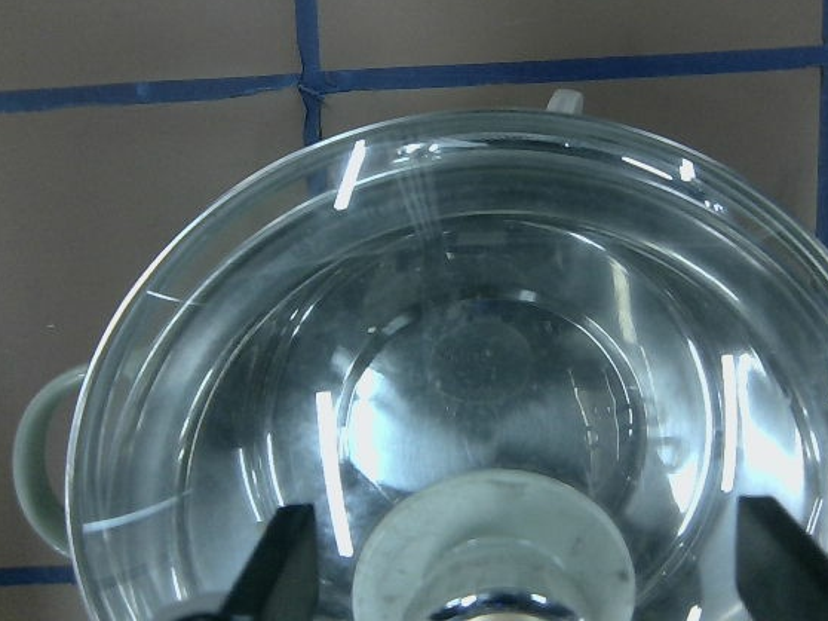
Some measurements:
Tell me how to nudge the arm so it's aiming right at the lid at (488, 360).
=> To center the lid at (488, 360) on the tool axis, the gripper moves 0.5 cm left and 0.6 cm up.
